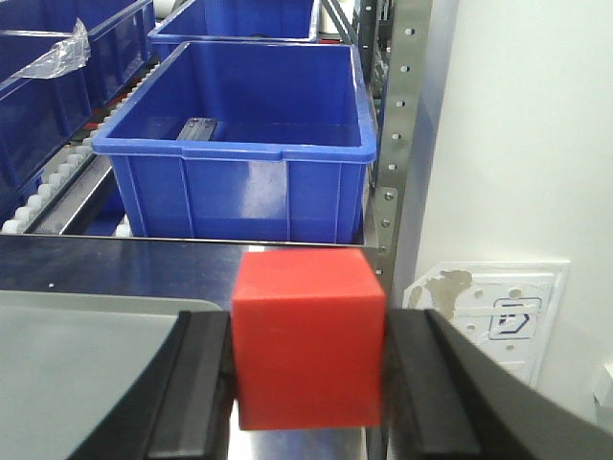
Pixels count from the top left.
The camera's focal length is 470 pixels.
will need to grip the red block at (309, 346), how wide is it
I need it in centimeters. Digits only.
3.5
